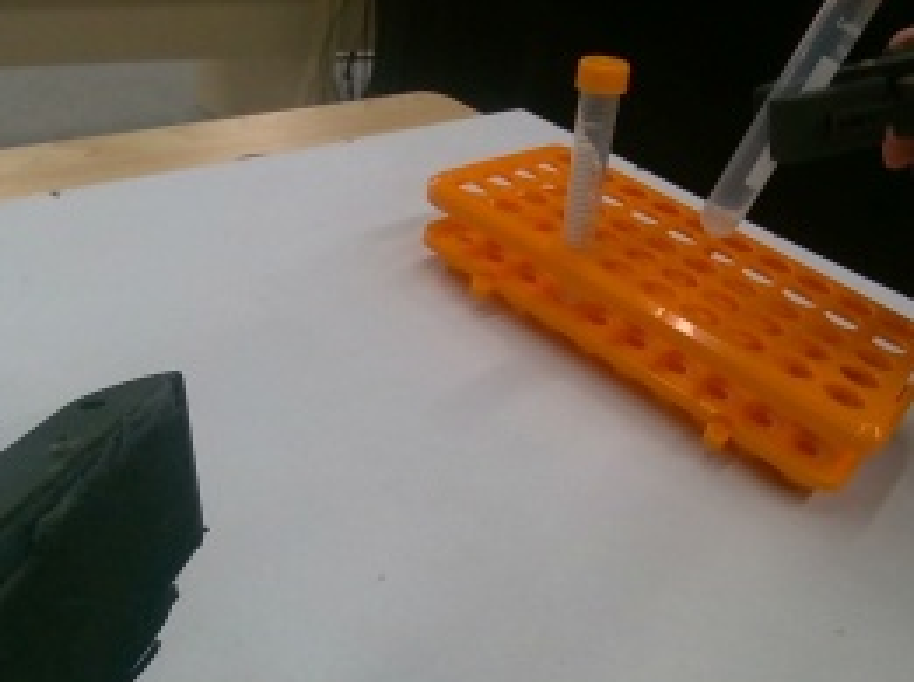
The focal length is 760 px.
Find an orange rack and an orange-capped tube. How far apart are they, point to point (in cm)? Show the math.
Orange rack: pixel (754, 344), depth ~ 32.9 cm
Orange-capped tube: pixel (600, 82), depth ~ 31.0 cm
Gap across the image ~ 12.7 cm
Depth gap = 32.9 - 31.0 = 1.9 cm
Straight-line distance = sqrt(gap across the image**2 + depth gap**2) = sqrt(12.7**2 + 1.9**2) = 12.8 cm
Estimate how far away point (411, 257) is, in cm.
41.6
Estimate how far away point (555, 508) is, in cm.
29.1
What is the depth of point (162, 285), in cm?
34.8
